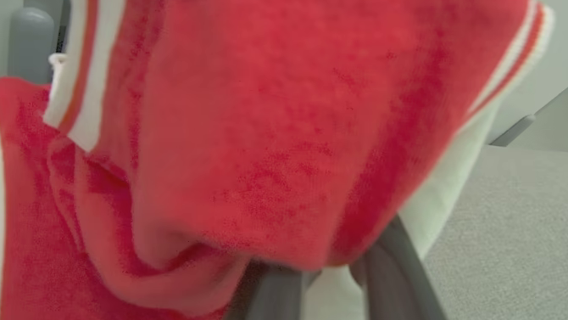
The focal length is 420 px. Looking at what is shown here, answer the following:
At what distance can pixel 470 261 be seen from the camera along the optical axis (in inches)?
11.90

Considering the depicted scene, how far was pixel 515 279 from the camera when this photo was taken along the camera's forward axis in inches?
12.25

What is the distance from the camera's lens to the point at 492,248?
0.326 metres

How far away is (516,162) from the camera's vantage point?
0.448 m

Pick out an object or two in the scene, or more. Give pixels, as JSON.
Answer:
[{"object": "clothing", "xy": [285, 77]}]

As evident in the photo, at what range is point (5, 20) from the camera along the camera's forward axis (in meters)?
0.428

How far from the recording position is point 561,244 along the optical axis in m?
0.374

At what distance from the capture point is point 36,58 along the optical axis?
0.450m
